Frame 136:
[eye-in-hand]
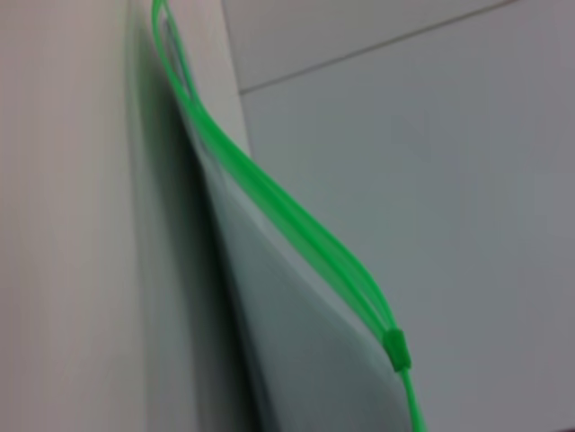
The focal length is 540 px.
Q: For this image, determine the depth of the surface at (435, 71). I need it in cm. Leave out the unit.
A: 49.4
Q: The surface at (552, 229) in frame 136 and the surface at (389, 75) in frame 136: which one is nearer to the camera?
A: surface at (552, 229) in frame 136
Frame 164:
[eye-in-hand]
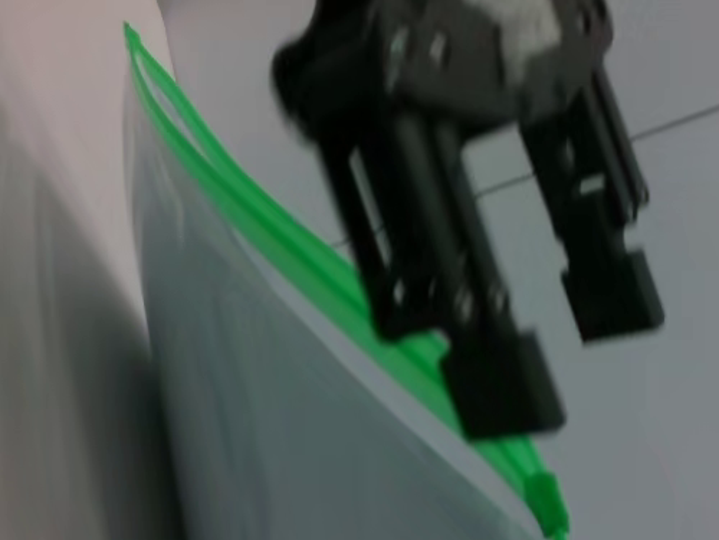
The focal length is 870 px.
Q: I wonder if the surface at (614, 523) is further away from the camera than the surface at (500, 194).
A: no
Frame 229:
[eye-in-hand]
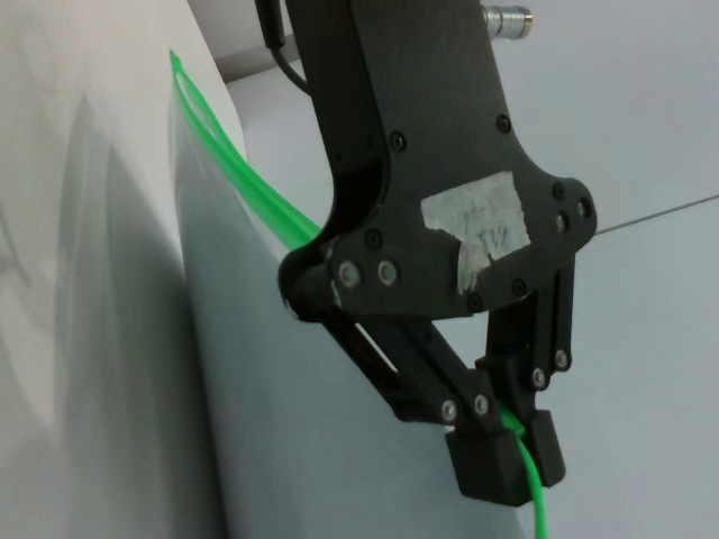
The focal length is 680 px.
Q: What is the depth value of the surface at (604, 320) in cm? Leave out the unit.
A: 48.7
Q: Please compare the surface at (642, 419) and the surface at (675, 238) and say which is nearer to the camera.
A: surface at (642, 419)
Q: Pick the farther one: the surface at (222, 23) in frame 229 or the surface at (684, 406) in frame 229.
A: surface at (222, 23) in frame 229
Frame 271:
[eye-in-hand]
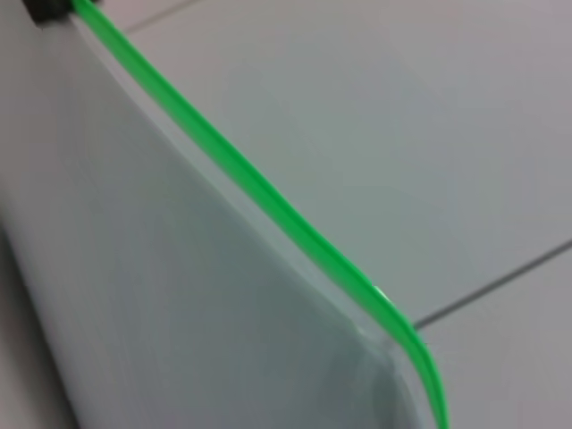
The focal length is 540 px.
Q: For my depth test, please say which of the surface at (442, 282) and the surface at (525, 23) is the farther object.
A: surface at (525, 23)
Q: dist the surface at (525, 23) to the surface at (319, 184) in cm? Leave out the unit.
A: 22.4
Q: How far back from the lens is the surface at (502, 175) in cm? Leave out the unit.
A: 41.1
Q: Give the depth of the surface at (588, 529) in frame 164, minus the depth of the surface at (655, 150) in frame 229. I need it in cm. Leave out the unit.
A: -14.2
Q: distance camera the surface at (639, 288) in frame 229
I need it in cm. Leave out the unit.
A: 49.6
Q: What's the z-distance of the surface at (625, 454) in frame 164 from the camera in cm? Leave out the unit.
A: 43.6
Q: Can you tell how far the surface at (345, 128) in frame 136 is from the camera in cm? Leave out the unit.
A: 49.7
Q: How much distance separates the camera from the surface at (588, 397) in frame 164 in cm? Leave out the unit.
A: 45.6
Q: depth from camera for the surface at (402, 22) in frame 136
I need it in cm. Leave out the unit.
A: 50.8
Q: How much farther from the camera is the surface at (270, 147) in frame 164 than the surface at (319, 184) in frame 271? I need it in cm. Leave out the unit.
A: 17.5
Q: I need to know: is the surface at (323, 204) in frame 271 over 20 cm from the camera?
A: yes
